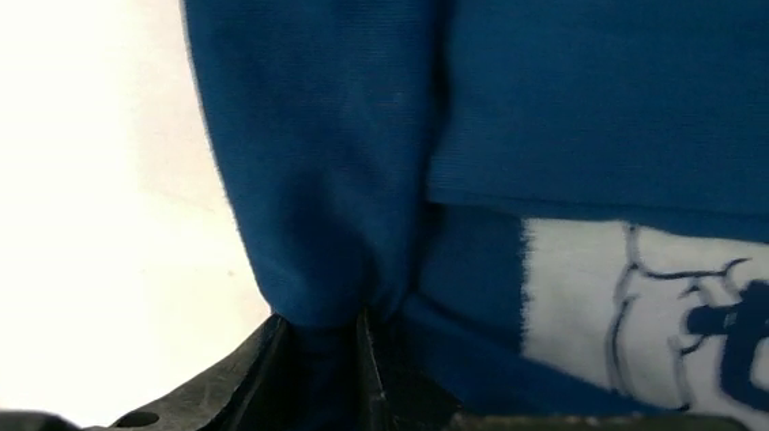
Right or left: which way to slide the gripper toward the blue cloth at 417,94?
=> Measured against the claw, the blue cloth at 417,94 lies right.
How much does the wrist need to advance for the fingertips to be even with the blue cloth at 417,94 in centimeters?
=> The forward distance from the fingertips along the tool axis to the blue cloth at 417,94 is 1.9 cm.
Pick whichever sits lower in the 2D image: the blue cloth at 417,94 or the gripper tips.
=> The gripper tips are lower in the 2D image.
